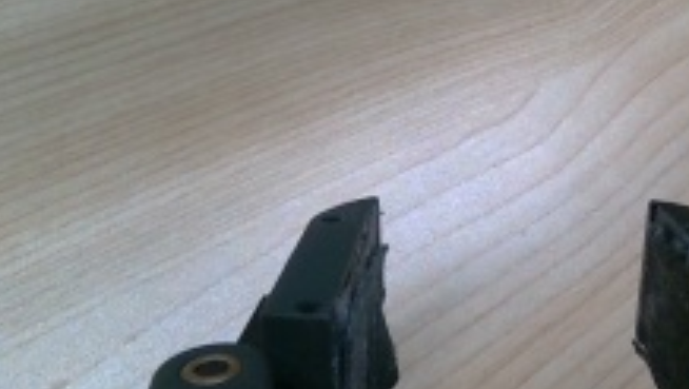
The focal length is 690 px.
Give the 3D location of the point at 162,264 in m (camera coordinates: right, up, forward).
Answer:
(-0.035, -0.014, 0.143)

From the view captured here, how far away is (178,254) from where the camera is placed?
14.4cm

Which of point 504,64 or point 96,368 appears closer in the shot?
point 96,368

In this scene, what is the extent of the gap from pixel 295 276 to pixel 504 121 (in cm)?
10.5

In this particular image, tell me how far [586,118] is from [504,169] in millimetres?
31

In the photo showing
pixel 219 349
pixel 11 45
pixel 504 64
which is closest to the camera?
pixel 219 349

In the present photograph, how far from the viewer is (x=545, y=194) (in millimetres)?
164

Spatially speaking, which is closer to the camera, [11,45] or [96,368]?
[96,368]

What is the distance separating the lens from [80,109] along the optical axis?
0.15m

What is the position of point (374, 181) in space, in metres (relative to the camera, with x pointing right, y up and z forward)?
(0.007, 0.003, 0.158)

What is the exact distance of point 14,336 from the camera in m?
0.13

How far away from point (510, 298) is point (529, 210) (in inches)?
0.94

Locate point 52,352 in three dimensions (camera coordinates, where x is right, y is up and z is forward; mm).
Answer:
(-53, -29, 132)

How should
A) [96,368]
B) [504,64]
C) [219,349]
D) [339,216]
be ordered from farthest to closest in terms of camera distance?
[504,64]
[96,368]
[339,216]
[219,349]

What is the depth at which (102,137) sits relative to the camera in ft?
0.50

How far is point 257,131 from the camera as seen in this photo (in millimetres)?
160

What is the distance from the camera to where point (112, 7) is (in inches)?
6.62

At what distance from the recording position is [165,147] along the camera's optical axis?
0.507ft

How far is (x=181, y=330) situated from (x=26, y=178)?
4.4 centimetres

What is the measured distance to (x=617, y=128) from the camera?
17.7 centimetres

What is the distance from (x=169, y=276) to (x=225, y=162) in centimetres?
2.8

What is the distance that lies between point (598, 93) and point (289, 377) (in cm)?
13.8

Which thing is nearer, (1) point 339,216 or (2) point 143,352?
(1) point 339,216
